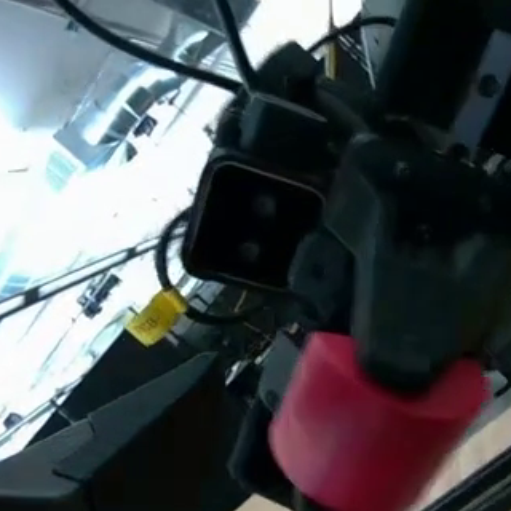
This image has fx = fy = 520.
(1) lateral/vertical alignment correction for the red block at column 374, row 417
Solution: Left: 0.1 cm, then down: 0.7 cm
